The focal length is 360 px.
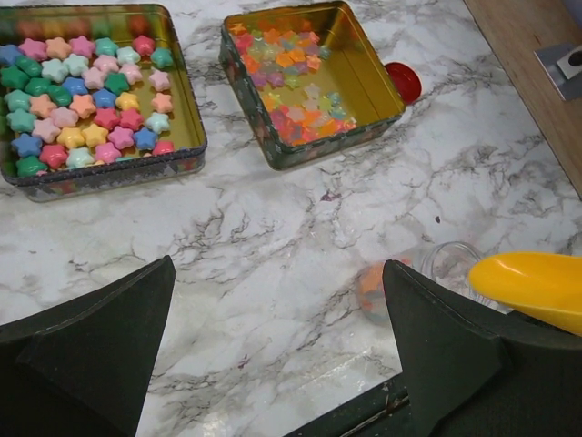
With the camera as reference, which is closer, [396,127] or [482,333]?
[482,333]

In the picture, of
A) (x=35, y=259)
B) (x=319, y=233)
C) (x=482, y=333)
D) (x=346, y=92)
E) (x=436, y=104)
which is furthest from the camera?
(x=436, y=104)

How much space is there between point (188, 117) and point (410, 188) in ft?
0.93

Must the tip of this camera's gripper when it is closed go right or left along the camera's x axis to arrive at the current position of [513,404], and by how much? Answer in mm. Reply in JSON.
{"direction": "right", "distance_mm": 46}

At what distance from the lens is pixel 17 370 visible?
65 mm

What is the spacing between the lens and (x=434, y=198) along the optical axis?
1.513ft

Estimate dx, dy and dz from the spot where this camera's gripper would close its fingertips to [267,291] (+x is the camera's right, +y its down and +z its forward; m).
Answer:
(-0.020, 0.052, 0.218)

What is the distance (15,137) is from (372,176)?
37.9 centimetres

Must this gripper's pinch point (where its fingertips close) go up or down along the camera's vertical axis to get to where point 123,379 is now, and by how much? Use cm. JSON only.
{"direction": "down", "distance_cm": 2.7}

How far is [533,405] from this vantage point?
59 millimetres

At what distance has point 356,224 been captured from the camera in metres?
0.42

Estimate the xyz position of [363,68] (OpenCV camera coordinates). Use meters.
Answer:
(0.087, -0.194, 0.448)

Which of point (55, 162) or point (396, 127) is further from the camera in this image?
point (396, 127)

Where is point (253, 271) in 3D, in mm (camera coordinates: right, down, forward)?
(-42, 50, 369)

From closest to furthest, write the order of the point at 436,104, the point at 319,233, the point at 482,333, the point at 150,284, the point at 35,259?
the point at 482,333
the point at 150,284
the point at 35,259
the point at 319,233
the point at 436,104

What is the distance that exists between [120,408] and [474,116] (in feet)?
1.87

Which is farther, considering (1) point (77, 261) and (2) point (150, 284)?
(1) point (77, 261)

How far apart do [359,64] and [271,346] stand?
354 mm

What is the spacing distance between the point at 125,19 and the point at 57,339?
1.319 ft

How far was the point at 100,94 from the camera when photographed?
0.36 metres

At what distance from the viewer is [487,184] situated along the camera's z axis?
49.4cm

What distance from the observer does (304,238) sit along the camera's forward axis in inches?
15.56

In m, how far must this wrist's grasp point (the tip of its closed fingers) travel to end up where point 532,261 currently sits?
0.20

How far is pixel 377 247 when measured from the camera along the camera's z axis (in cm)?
41.8

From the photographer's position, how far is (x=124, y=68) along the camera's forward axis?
1.231ft

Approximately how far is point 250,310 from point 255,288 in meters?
0.02

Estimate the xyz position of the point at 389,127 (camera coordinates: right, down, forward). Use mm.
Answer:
(118, -118, 439)
